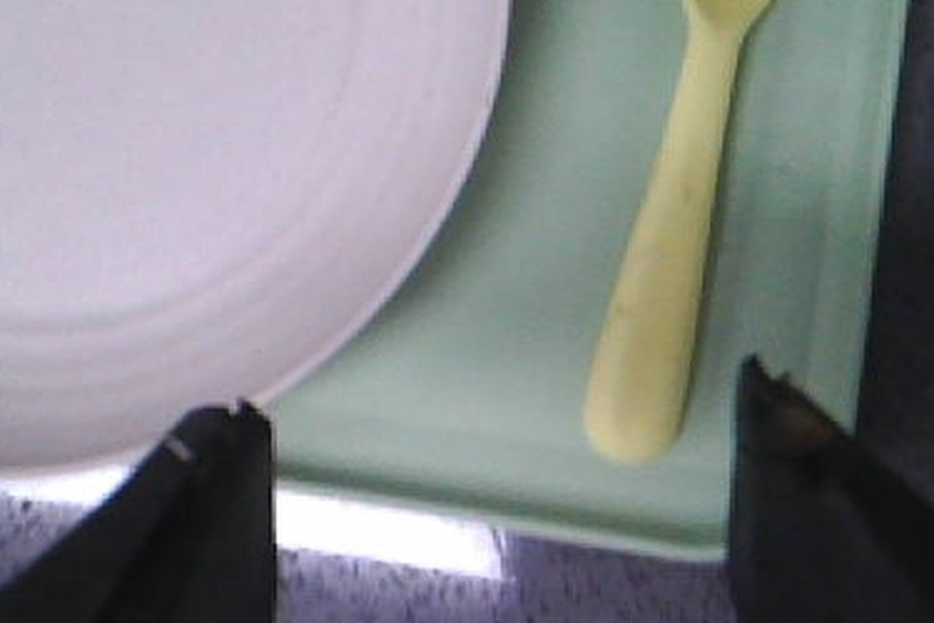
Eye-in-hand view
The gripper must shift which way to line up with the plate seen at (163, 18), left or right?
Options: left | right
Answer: left
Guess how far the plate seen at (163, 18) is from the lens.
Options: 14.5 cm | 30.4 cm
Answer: 30.4 cm
